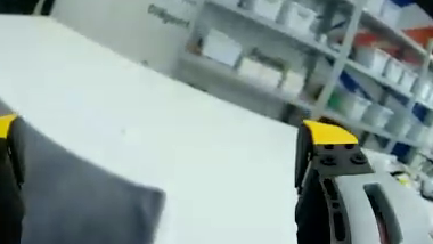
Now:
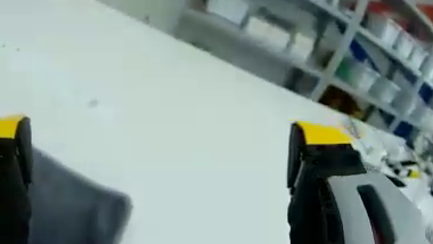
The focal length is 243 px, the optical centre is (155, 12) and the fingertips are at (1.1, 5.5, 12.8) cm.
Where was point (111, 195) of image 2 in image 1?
[149, 189]
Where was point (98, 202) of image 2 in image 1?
[140, 196]
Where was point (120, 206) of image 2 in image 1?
[157, 198]
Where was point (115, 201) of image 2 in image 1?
[153, 193]
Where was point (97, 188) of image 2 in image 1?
[138, 187]
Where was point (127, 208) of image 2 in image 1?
[163, 196]
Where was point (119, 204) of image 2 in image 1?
[156, 196]
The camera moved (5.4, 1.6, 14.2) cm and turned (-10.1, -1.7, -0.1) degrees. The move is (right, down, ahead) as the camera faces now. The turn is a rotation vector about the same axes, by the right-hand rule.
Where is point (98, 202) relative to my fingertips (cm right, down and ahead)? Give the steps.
In image 1: (140, 196)
Lens distortion: noticeable, but triangulation still works here
With the camera's turn undone = (140, 196) rotated by (10.1, 1.7, 0.1) degrees = (148, 136)
Disparity in y = 136 - 202 = -66 px
Pixels from centre = 136 - 12 = 124 px
Depth = (focal length * move down - pixels from centre * move ahead) / disparity = (243 * 1.6 - 124 * 14.2) / (-66) = (388.8 - 1760.8) / (-66) = -1372 / (-66) = 20.8 cm
Right of the camera ≈ -6.4 cm
Down from the camera ≈ 21.6 cm
From the fingertips = (right, down, depth) - fingertips = (-6.4, 21.6, 20.8) - (1.1, 5.5, 12.8) = (-7.5, 16.1, 8.0) cm
Between the fingers? no
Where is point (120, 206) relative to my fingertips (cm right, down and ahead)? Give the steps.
In image 1: (157, 198)
Lens distortion: noticeable, but triangulation still works here
With the camera's turn undone = (157, 198) rotated by (10.1, 1.7, 0.1) degrees = (163, 138)
Disparity in y = 138 - 206 = -68 px
Pixels from centre = 138 - 12 = 126 px
Depth = (focal length * move down - pixels from centre * move ahead) / disparity = (243 * 1.6 - 126 * 14.2) / (-68) = (388.8 - 1789.2) / (-68) = -1400.4 / (-68) = 20.6 cm
Right of the camera ≈ -3.9 cm
Down from the camera ≈ 21.9 cm
From the fingertips = (right, down, depth) - fingertips = (-3.9, 21.9, 20.6) - (1.1, 5.5, 12.8) = (-5.0, 16.4, 7.8) cm
Between the fingers? no
